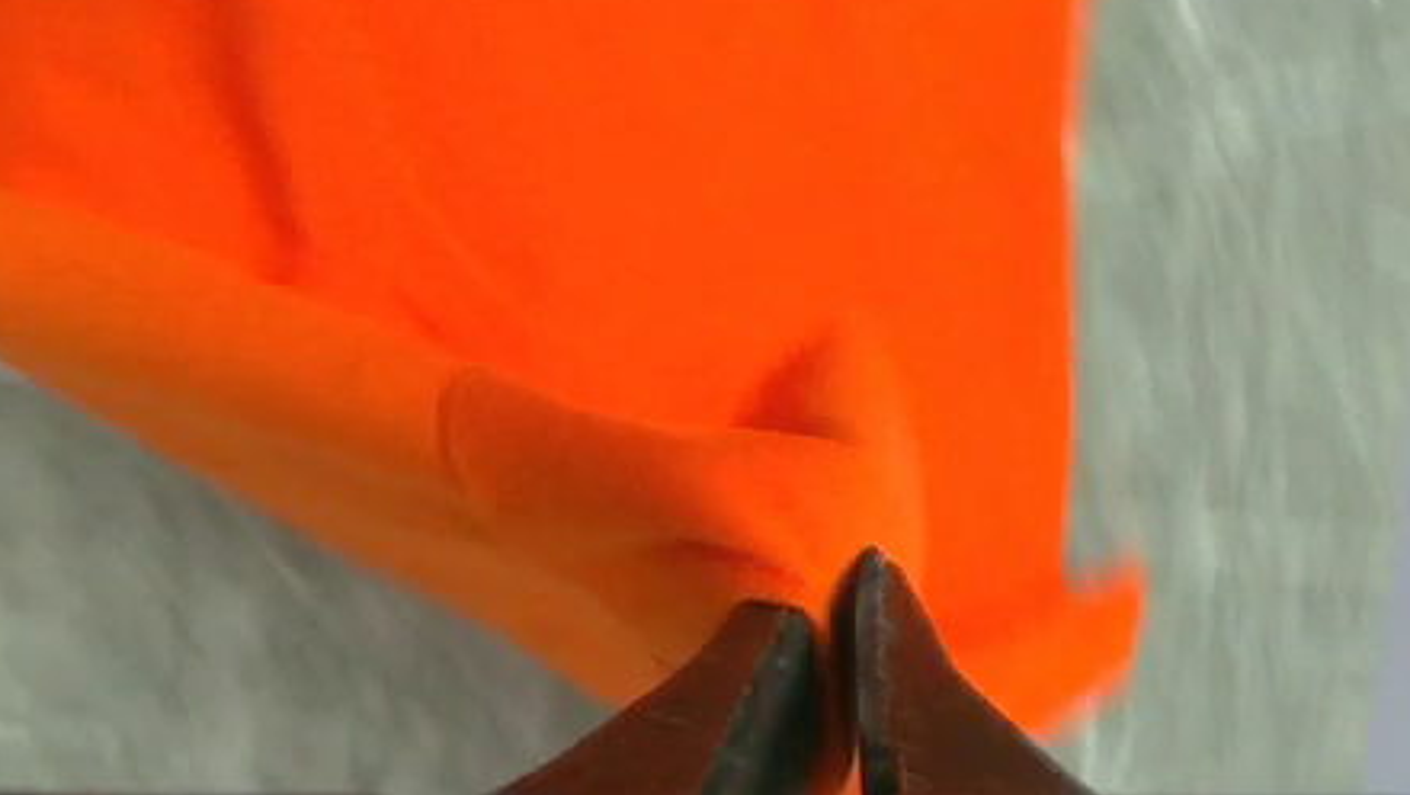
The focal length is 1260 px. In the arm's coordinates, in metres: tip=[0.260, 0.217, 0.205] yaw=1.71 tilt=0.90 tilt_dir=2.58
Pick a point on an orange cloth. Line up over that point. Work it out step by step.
Orange cloth: at (488, 104)
Where the gripper would land: (729, 540)
Error right in the picture ≈ 0.037 m (measured parallel to the ground, though from here the point appears left of the landing spot)
Error up in the picture ≈ 0.059 m
Picture right, in the arm's axes = (cos(yaw), sin(yaw)) = (cos(1.71), sin(1.71)) = (-0.139, 0.990)
Picture up, in the arm's axes = (-sin(yaw), cos(yaw)) = (-0.990, -0.139)
Move = error right × picture right + error up × picture up = 0.037 × (-0.139, 0.990) + 0.059 × (-0.990, -0.139) = (-0.064, 0.028) m
Target = tip + move = (0.260, 0.217) + (-0.064, 0.028) = (0.196, 0.245) m
Length of the move = √((-0.064)² + 0.028²) = 0.070 m
Lined up before moving (within 0.02 m)? 0.070 ≥ 0.02, so no
